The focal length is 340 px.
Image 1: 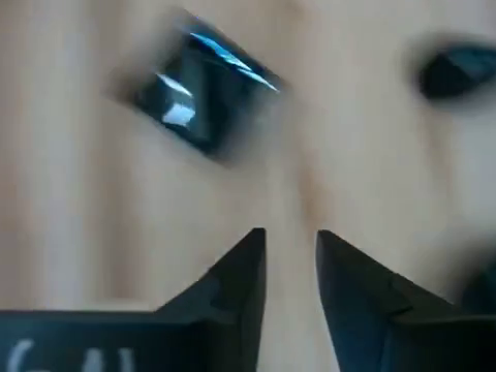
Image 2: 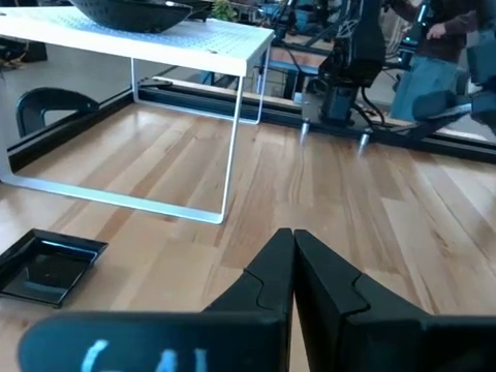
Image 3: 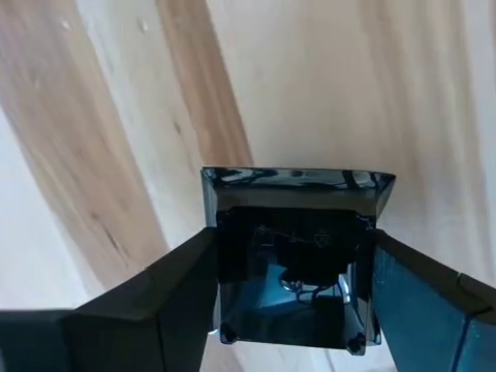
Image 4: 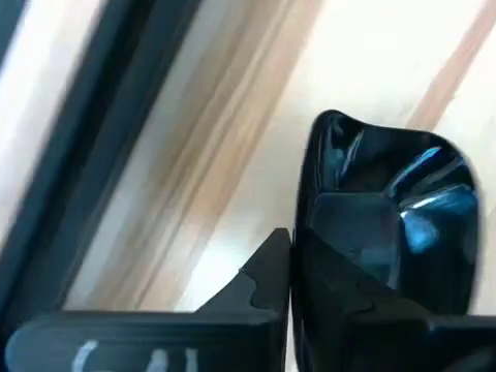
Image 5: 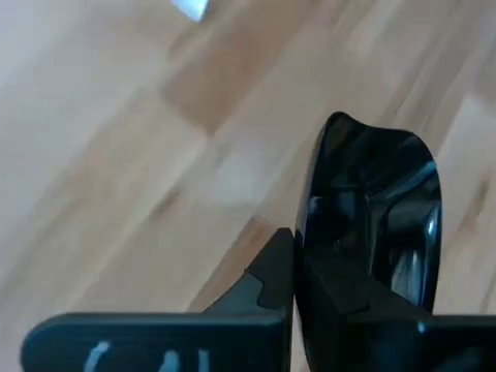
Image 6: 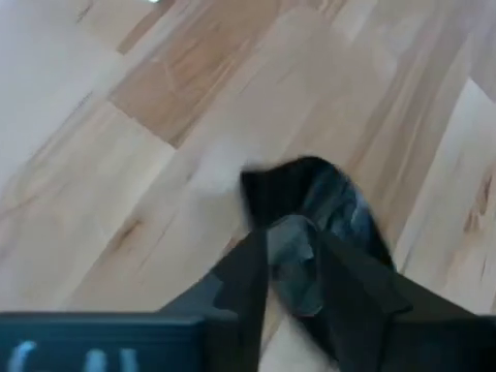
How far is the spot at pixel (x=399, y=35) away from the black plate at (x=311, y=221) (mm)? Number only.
142

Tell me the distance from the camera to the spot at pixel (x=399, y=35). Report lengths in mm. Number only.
203

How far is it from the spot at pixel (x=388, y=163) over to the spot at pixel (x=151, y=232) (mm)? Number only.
132

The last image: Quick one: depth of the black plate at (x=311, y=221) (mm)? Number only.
140

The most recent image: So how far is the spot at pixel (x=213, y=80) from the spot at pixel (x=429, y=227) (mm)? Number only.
147

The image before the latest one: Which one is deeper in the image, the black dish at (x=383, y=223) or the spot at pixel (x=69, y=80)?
spot at pixel (x=69, y=80)

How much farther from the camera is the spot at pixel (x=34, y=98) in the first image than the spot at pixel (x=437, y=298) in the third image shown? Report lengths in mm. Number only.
107

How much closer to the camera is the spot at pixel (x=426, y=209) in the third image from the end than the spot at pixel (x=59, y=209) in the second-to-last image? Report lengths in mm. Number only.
45

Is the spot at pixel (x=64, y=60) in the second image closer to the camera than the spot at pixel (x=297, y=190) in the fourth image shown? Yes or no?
no

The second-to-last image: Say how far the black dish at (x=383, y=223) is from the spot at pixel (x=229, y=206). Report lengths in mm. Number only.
88

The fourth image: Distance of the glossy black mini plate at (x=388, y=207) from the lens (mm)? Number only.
109

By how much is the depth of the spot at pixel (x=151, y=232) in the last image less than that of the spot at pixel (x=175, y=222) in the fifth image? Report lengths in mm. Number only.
31

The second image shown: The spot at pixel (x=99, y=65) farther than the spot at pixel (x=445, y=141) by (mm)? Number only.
3361

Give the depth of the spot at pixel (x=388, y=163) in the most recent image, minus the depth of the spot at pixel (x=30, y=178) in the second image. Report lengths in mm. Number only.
-169

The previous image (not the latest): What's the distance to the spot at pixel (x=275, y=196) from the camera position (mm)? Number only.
189

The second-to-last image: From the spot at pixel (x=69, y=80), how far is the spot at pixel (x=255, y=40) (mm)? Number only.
104

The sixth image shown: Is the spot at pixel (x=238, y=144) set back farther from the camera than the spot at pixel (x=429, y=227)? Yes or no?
no

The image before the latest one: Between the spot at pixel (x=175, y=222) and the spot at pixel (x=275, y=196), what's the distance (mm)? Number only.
57

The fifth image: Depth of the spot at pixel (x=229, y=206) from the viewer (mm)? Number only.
180

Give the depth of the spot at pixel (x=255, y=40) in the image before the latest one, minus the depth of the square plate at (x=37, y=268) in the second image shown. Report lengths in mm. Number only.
-49

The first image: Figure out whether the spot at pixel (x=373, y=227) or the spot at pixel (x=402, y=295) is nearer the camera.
spot at pixel (x=402, y=295)

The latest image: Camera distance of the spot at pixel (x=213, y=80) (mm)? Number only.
157

